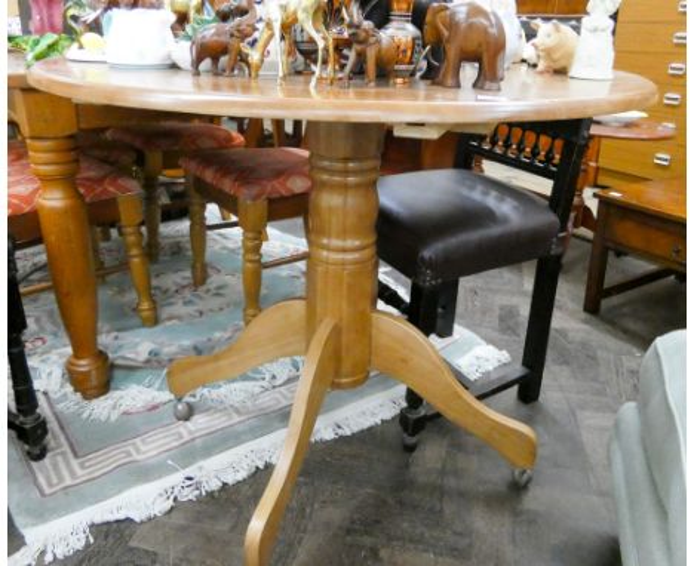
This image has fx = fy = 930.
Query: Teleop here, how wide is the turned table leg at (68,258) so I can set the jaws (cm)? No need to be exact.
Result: 10cm
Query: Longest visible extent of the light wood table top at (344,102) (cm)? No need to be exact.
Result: 106cm
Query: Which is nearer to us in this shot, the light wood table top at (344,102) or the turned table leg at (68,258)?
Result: The light wood table top
